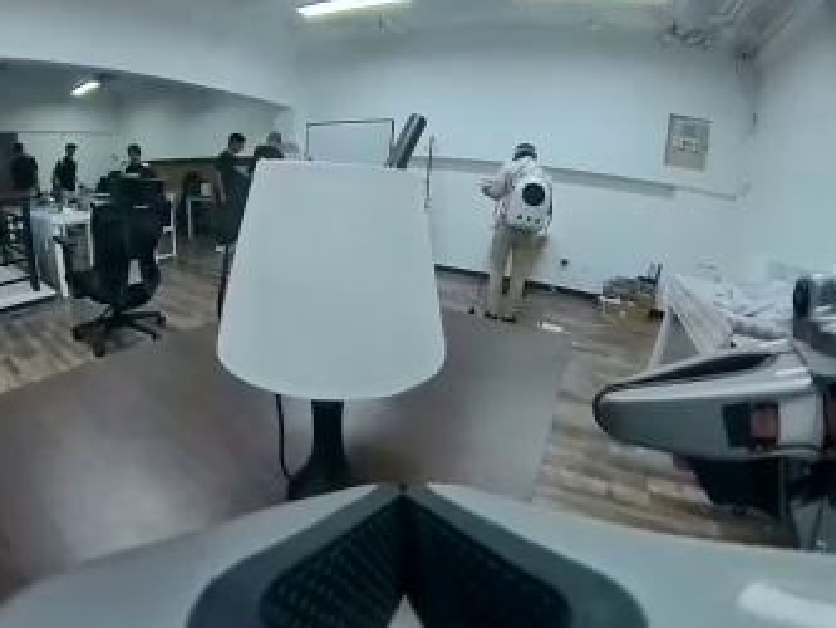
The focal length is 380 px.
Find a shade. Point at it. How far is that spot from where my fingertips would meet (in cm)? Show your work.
Where the fingertips would meet: pixel (421, 472), depth ≈ 11.0 cm
Shade: pixel (332, 315), depth ≈ 26.3 cm
Forward = object depth - fingertip depth = 26.3 - 11.0 = 15.3 cm
Right of the fingertips ≈ -5.2 cm
Down from the fingertips ≈ -4.1 cm
Total distance = √(forward² + right² + down²) = √(15.3² + (-5.2)² + (-4.1)²) = 16.7 cm
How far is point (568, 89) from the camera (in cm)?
340.0
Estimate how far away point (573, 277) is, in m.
3.964
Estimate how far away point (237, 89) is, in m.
3.857
